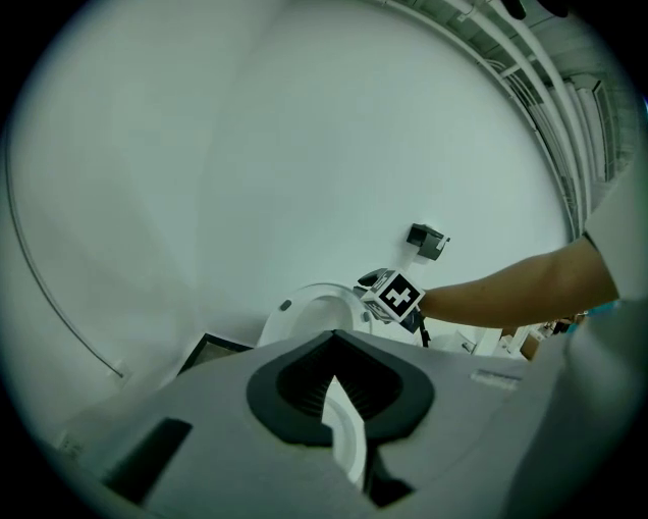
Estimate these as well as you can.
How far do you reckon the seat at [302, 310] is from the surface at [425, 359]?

42 cm

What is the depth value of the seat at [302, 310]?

45 cm

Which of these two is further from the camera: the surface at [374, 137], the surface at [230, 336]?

the surface at [230, 336]

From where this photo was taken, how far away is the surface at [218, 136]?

49 cm

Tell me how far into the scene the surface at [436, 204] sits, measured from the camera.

65 cm

